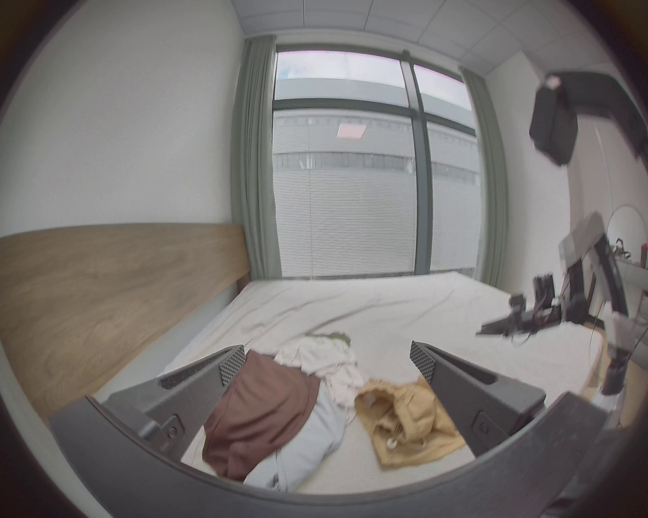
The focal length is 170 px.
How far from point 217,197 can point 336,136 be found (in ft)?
3.77

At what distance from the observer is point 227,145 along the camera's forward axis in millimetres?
1126

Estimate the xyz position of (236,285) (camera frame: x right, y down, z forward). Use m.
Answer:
(-0.689, 0.208, 1.283)

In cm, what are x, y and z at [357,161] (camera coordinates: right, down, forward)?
(30.3, -88.5, 144.2)

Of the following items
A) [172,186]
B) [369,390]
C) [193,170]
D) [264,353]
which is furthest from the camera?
[193,170]

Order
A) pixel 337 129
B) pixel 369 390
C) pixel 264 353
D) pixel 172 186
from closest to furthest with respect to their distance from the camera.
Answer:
pixel 369 390
pixel 264 353
pixel 172 186
pixel 337 129

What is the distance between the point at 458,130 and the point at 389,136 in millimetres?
861

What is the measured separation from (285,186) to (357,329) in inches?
50.35

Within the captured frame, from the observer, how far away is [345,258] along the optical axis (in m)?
1.55

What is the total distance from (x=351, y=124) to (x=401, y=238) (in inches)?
46.65

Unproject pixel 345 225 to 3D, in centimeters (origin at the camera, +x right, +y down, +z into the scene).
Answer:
(19.1, -29.7, 151.8)

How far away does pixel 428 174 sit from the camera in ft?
4.46

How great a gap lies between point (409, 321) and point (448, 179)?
1489mm

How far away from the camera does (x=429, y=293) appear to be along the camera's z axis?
1057 millimetres

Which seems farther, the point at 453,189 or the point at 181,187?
the point at 453,189

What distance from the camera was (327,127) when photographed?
4.495 ft

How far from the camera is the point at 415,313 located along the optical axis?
2.673 feet

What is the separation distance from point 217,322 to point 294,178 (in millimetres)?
1260

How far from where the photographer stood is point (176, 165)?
1.984 feet

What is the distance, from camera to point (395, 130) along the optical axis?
4.595ft

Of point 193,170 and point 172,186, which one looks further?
point 193,170

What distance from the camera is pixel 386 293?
3.668 ft

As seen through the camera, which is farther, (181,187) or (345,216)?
(345,216)
